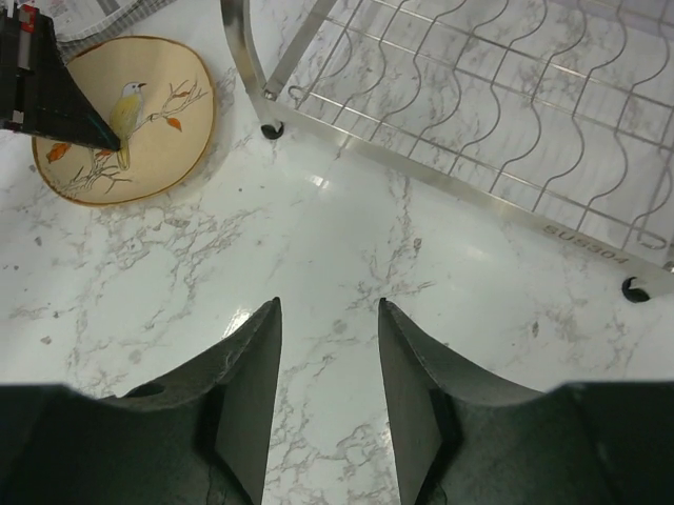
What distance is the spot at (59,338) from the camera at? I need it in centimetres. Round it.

39 cm

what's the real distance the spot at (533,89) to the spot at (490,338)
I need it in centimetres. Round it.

26 cm

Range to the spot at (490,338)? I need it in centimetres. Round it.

37 cm

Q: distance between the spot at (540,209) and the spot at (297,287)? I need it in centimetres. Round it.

24 cm

